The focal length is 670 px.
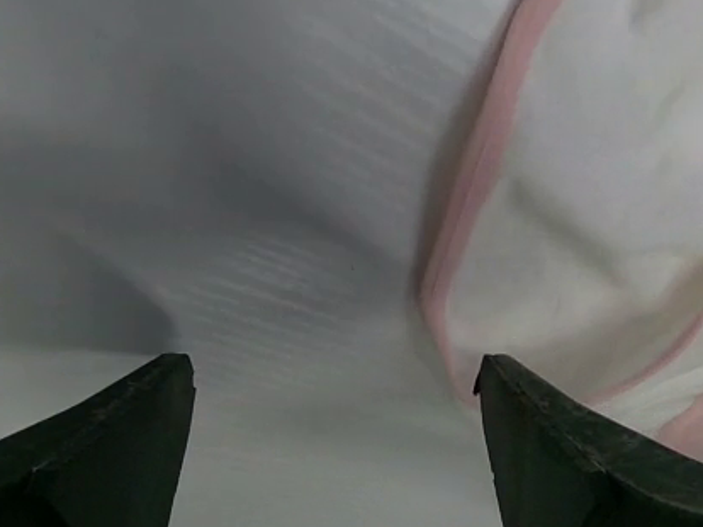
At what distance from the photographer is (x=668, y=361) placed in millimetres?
208

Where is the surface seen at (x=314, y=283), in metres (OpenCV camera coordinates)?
(-0.008, 0.005, 0.152)

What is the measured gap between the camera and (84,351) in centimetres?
14.6

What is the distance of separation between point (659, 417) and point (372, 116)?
164 millimetres

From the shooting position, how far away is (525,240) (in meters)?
0.161

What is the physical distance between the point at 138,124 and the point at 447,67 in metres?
0.058

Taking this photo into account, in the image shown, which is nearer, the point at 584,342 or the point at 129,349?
the point at 129,349

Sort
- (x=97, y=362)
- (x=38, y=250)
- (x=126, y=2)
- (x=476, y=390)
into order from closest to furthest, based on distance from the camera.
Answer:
(x=126, y=2) < (x=38, y=250) < (x=97, y=362) < (x=476, y=390)

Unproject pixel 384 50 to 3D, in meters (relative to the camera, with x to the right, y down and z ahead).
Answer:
(0.006, -0.039, 0.123)

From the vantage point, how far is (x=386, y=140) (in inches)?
5.30

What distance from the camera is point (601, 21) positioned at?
0.131m

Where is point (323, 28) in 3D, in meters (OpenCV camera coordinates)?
(-0.005, -0.041, 0.118)

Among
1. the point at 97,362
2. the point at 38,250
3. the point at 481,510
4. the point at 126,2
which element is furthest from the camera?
the point at 481,510

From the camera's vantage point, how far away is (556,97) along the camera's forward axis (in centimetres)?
13.9

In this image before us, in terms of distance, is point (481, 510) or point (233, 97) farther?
point (481, 510)

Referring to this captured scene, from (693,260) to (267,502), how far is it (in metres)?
0.141

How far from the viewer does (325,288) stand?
6.05 inches

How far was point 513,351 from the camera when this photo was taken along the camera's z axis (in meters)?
0.185

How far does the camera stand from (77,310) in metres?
0.139

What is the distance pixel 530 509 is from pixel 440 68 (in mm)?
81

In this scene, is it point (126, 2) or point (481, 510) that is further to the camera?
point (481, 510)

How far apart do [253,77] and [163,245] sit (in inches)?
1.54

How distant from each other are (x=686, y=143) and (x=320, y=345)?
0.100 meters
